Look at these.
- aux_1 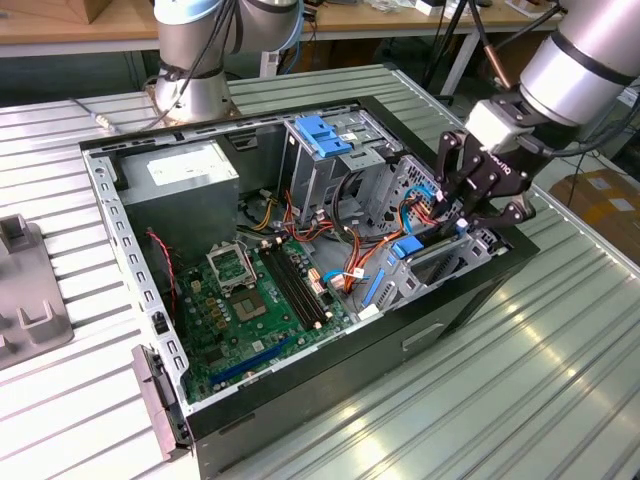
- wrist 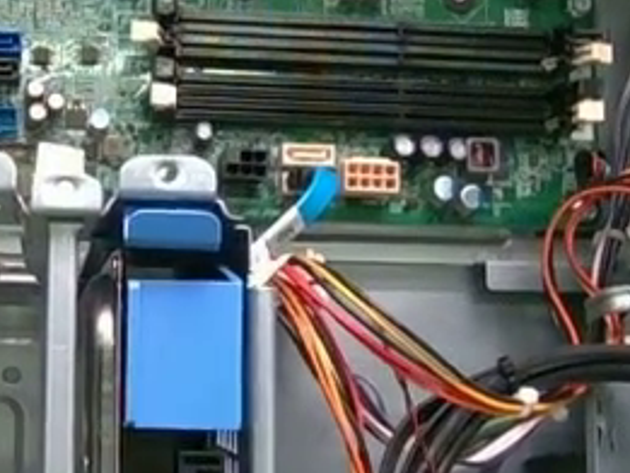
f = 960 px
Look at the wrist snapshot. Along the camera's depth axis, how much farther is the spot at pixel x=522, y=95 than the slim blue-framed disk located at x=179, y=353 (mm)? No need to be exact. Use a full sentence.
The extra depth of the spot at pixel x=522, y=95 over the slim blue-framed disk located at x=179, y=353 is 183mm.

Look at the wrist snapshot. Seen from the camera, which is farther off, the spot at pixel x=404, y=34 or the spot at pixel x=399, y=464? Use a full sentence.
From the camera's viewpoint, the farther of the spot at pixel x=404, y=34 and the spot at pixel x=399, y=464 is the spot at pixel x=404, y=34.

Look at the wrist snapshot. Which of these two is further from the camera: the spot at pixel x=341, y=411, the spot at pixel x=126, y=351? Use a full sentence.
Of the spot at pixel x=341, y=411 and the spot at pixel x=126, y=351, the one farther from the camera is the spot at pixel x=341, y=411.

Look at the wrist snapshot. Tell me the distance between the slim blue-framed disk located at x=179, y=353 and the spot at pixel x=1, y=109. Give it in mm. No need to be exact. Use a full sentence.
A string stretched from the slim blue-framed disk located at x=179, y=353 to the spot at pixel x=1, y=109 would measure 167mm.

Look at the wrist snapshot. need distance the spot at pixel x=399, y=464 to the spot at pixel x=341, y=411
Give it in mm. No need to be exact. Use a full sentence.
From the spot at pixel x=399, y=464 to the spot at pixel x=341, y=411 it is 30mm.

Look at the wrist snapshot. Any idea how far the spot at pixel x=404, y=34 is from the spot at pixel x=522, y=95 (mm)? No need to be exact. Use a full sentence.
The distance separating the spot at pixel x=404, y=34 and the spot at pixel x=522, y=95 is roughly 47mm.

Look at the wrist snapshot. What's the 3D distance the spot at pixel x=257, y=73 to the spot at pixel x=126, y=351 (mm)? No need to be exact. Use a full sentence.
The estimated distance from the spot at pixel x=126, y=351 to the spot at pixel x=257, y=73 is 179mm.

